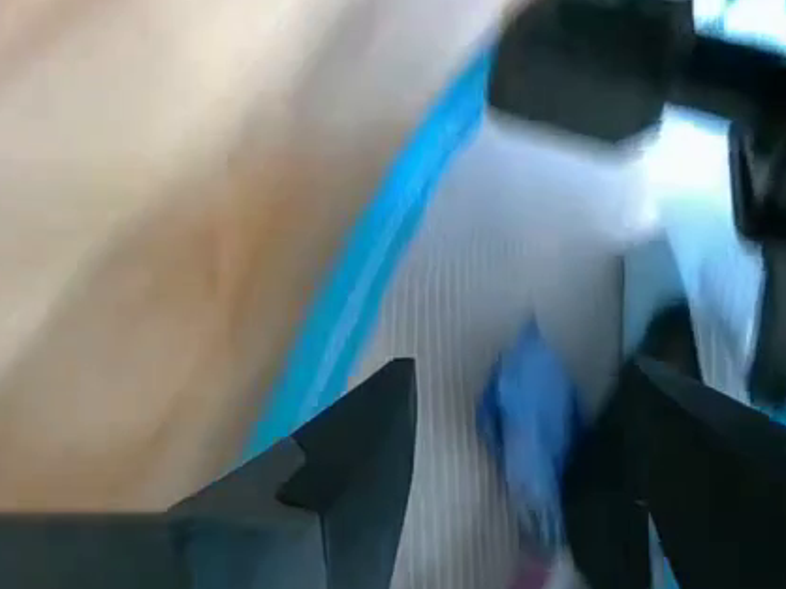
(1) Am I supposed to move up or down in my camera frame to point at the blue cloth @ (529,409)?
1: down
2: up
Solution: 1
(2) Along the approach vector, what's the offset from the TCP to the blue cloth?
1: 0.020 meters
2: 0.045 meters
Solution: 2
